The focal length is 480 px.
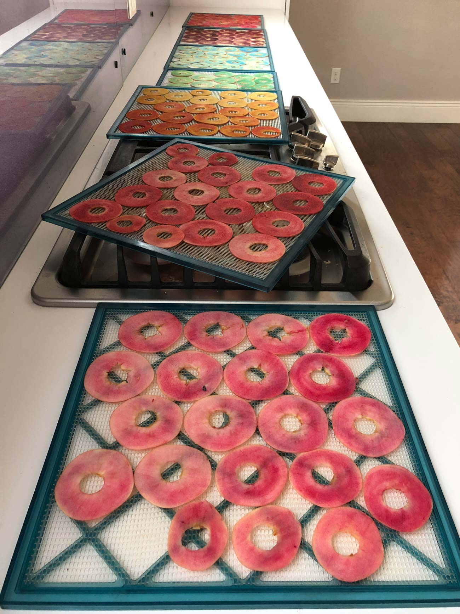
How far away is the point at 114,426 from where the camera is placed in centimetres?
49

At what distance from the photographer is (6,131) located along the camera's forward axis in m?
0.74

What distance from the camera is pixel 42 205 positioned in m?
0.85

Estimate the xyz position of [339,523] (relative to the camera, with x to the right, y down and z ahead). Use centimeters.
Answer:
(10, 19, 42)

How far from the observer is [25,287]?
0.70 metres

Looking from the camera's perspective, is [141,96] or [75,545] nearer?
[75,545]

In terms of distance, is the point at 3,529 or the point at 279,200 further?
the point at 279,200

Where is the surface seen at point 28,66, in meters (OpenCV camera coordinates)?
(-0.34, -0.41, 0.81)

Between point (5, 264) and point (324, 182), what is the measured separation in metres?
0.54

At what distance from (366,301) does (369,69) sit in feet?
10.8

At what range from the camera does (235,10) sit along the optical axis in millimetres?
2410

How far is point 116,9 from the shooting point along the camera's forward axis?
138cm

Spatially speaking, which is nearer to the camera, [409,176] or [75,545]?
[75,545]

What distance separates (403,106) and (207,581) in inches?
151

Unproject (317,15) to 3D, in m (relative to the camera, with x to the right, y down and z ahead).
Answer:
(0.58, -1.92, 3.16)

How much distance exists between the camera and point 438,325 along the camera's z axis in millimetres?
649

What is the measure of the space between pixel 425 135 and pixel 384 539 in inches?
141

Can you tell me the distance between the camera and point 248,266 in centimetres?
66

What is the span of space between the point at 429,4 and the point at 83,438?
3.67 metres

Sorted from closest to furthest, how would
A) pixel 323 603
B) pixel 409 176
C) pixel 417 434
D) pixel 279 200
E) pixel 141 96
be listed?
pixel 323 603 < pixel 417 434 < pixel 279 200 < pixel 141 96 < pixel 409 176

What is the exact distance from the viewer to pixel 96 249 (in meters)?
0.81

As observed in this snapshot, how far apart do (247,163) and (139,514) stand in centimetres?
69

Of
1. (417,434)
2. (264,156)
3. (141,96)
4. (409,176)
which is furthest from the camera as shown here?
(409,176)
